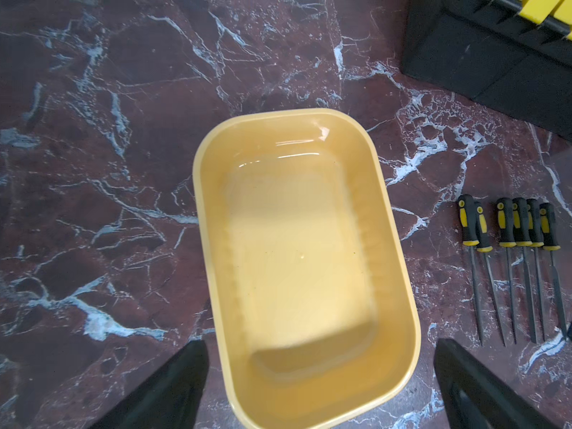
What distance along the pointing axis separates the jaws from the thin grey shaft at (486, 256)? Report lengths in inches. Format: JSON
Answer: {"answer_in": 7.7}
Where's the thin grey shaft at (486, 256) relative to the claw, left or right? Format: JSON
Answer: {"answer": "right"}
